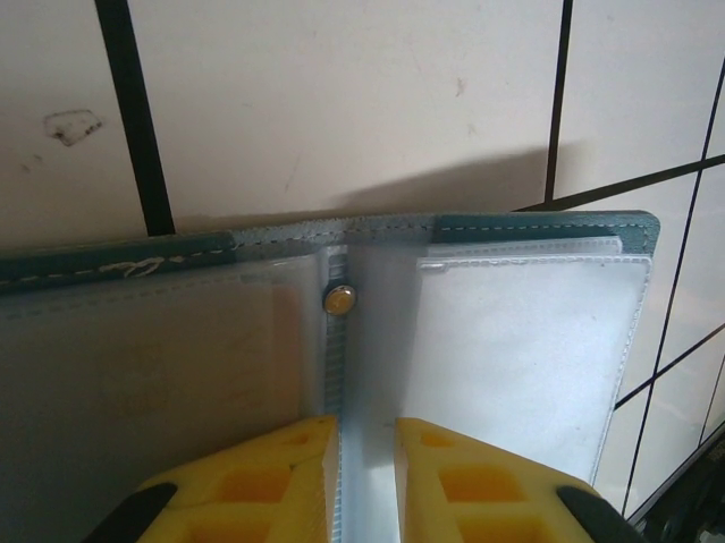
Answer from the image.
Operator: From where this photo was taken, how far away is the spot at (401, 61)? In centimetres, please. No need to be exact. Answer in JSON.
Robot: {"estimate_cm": 9}
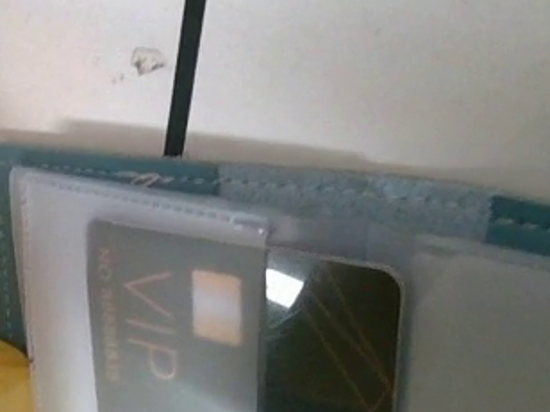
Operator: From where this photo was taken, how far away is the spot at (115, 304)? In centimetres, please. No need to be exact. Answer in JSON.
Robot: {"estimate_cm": 12}
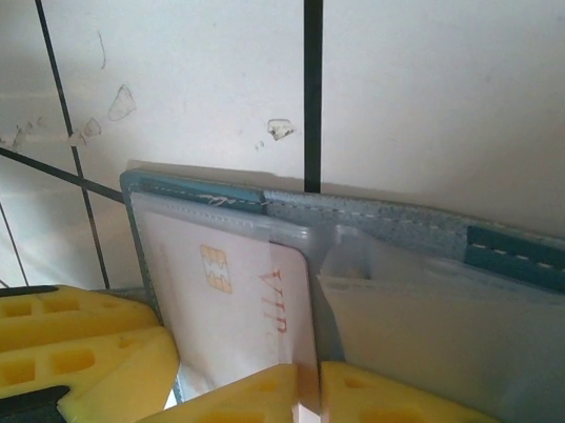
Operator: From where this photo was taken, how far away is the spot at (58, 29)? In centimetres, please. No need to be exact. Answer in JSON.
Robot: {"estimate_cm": 13}
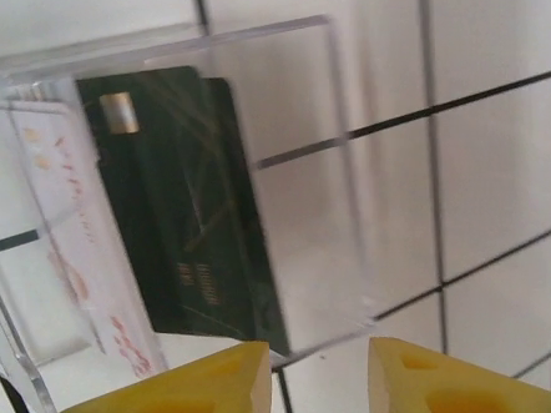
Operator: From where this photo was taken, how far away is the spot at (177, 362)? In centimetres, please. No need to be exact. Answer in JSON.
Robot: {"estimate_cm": 21}
